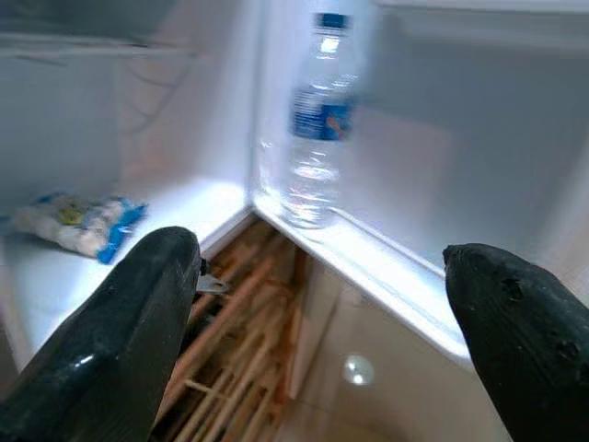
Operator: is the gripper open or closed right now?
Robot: the gripper is open.
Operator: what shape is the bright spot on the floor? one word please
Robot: round
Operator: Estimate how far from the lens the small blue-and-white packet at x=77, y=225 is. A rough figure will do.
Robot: 386 millimetres
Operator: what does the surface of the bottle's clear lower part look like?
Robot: it has ridges running around it.
